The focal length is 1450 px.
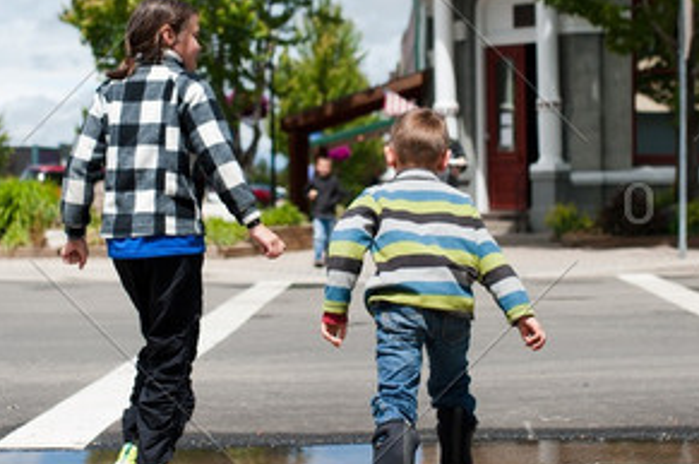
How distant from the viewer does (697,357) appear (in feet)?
30.0

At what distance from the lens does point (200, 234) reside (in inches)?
206

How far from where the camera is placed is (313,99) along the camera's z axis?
43.2 meters

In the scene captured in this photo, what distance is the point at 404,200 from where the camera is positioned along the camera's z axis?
5.07m

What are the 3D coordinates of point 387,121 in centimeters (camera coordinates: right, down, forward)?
(75, -215, 2822)

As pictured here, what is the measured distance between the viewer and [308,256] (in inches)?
865

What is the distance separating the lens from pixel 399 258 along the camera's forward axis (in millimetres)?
4976

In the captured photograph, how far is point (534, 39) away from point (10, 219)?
929 cm

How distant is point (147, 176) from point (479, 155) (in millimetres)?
20621

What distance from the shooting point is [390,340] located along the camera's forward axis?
16.1 ft

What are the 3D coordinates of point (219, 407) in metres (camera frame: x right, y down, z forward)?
(-0.66, 0.89, 7.43)

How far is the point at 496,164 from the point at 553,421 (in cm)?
1883

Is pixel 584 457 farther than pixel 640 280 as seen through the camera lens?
No

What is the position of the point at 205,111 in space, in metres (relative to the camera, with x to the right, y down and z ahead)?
(-0.52, -0.43, 5.22)

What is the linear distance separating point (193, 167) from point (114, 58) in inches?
835

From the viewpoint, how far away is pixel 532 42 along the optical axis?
2482 cm

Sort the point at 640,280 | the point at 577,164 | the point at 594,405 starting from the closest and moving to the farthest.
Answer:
the point at 594,405 < the point at 640,280 < the point at 577,164

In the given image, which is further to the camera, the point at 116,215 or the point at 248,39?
the point at 248,39

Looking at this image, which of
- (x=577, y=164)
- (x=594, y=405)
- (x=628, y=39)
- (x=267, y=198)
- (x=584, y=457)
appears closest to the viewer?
(x=584, y=457)

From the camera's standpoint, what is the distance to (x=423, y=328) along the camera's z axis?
494 centimetres

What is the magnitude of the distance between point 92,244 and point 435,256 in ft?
58.8

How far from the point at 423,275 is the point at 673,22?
606 inches

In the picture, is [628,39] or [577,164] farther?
[577,164]
